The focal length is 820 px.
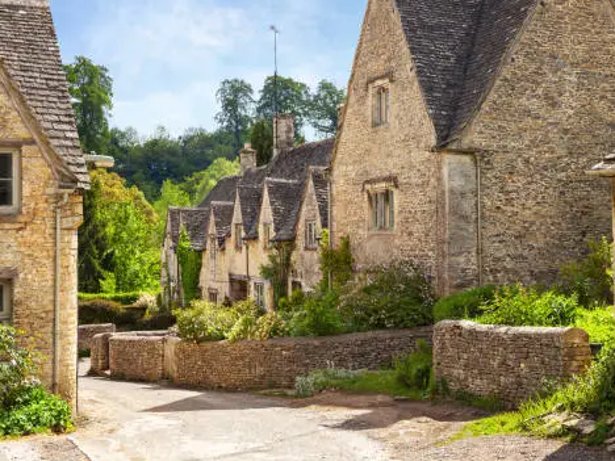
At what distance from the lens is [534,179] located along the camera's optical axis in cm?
2281

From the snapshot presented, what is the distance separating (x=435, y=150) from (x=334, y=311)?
5.43 meters

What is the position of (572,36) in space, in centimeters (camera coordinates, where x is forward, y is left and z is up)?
(2324, -748, 549)

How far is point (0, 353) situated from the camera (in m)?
15.5

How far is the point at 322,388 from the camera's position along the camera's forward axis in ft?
64.6

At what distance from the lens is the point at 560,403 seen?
42.4ft

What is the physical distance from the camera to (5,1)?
64.3 feet

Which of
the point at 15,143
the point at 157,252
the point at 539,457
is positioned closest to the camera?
the point at 539,457

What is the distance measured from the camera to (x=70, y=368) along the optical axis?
55.0ft

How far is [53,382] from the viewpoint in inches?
654

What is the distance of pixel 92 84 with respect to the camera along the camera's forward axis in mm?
73448

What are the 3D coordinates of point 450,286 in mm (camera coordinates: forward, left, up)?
(22093, -3829, -1518)

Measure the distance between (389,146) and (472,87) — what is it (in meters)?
3.23

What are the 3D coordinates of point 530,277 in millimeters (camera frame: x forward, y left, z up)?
(22687, -6143, -1305)

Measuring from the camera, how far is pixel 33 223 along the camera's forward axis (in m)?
16.6

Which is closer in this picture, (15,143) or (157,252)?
(15,143)

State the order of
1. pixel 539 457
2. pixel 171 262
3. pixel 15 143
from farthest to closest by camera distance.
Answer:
pixel 171 262, pixel 15 143, pixel 539 457

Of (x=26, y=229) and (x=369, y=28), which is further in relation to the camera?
(x=369, y=28)

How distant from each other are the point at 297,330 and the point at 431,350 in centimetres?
400

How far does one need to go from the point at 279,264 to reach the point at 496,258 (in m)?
13.6

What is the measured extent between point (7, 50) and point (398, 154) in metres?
11.4

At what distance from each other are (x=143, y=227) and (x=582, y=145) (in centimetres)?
4573

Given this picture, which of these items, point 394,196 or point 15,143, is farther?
point 394,196
